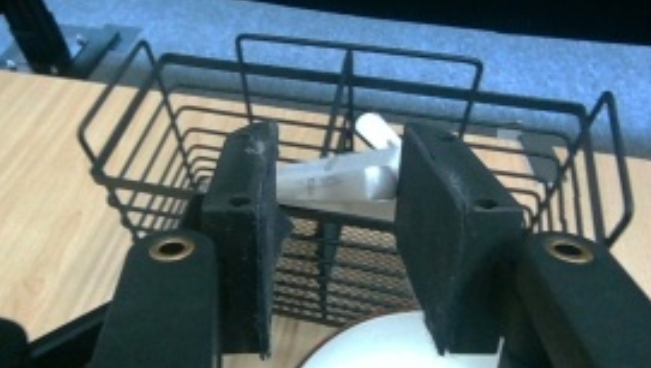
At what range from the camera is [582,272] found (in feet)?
0.224

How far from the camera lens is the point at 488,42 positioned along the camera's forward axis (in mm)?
1448

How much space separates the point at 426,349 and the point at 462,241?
0.137 m

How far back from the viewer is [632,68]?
4.504ft

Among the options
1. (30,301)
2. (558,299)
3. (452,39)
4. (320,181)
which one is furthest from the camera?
(452,39)

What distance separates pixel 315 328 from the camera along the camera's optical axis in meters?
0.309

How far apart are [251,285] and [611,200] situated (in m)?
0.349

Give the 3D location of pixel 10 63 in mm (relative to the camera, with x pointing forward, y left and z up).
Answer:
(1372, 876, 333)

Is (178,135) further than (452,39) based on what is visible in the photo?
No

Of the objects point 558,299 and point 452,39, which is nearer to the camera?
point 558,299

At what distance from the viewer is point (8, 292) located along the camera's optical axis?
32.2 cm

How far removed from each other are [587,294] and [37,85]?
0.481m

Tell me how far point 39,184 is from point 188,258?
360 millimetres

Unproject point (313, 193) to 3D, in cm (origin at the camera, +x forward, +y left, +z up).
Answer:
(14.9, 0.4, -0.3)

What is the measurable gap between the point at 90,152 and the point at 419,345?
0.152m

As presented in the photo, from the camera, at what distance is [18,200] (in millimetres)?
364

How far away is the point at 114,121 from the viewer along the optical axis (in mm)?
411

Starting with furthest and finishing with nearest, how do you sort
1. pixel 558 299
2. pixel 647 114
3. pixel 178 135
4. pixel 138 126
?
pixel 647 114 → pixel 138 126 → pixel 178 135 → pixel 558 299

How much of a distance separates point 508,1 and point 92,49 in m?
1.111

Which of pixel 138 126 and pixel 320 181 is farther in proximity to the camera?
pixel 138 126

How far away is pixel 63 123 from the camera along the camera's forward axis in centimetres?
41.0

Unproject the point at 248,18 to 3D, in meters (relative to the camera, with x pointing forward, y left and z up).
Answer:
(1.535, 0.233, 0.501)

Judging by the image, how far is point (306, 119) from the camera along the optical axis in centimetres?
40.8
